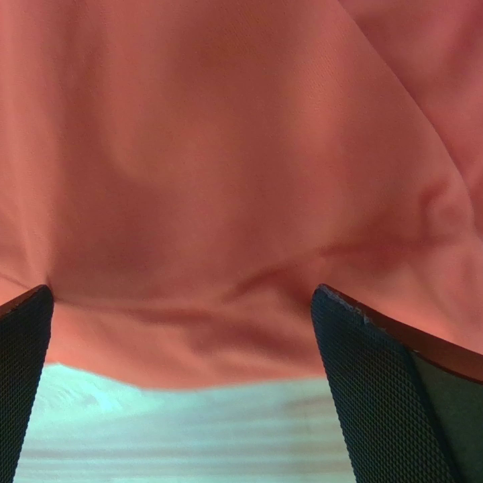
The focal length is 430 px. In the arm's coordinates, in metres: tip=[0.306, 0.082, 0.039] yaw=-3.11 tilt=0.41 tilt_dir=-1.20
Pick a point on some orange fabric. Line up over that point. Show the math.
Orange fabric: pixel (181, 158)
Where the gripper would land: (191, 264)
Error right in the image ~ -0.003 m
Error up in the image ~ 0.040 m
Image right, in the arm's axes = (cos(yaw), sin(yaw)) = (cos(-3.11), sin(-3.11)) = (-1.000, -0.032)
Image up, in the arm's axes = (-sin(yaw), cos(yaw)) = (0.032, -1.000)
Move = error right * image right + error up * image up = -0.003 * (-1.000, -0.032) + 0.040 * (0.032, -1.000) = (0.004, -0.040) m
Target = tip + move = (0.306, 0.082) + (0.004, -0.040) = (0.310, 0.042) m
Distance to move = sqrt(0.004**2 + (-0.040)**2) = 0.040 m
Lined up already (within 0.02 m)? 0.040 >= 0.02, so no
